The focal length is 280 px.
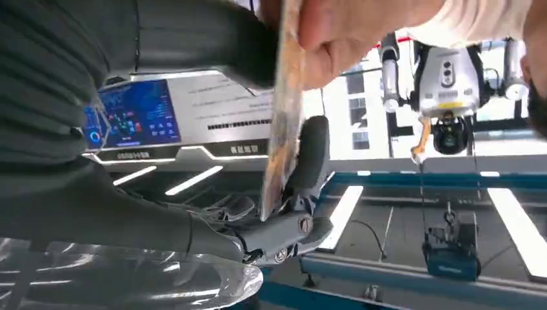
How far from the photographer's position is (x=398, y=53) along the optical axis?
1.65 metres

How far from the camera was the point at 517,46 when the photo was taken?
1.36m

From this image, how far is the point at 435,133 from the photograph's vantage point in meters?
1.74

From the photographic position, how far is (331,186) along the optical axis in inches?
173.50

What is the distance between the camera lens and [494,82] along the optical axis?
1498 mm
